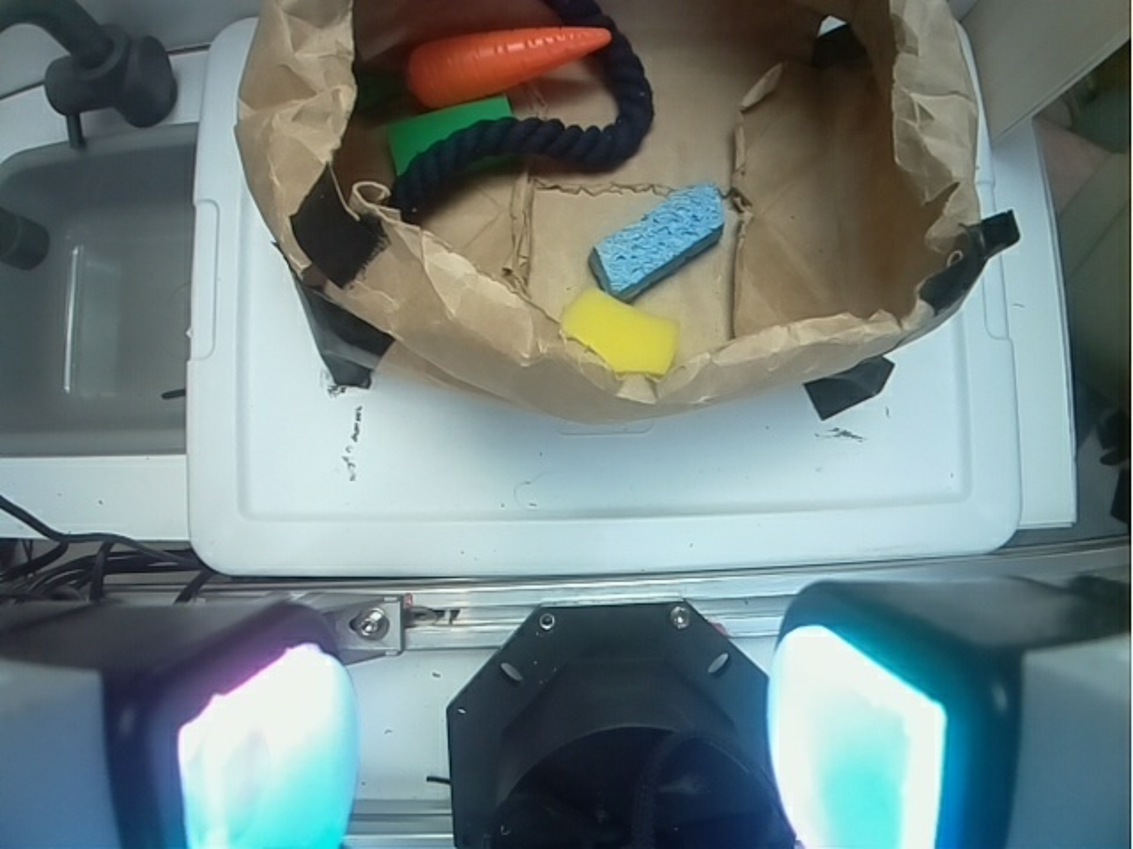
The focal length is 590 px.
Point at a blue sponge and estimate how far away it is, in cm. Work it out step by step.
Pixel: (682, 229)
Edge pixels: (600, 281), (719, 202)
Apparent size = √((719 - 600)² + (281 - 202)²) = 143 px
Actual size ≈ 6.8 cm
Distance = focal length · actual size / apparent size = 590 · 6.8 / 143 = 28.1 cm
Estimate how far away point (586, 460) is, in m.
0.28
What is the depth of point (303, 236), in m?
0.17
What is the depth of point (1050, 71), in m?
0.24
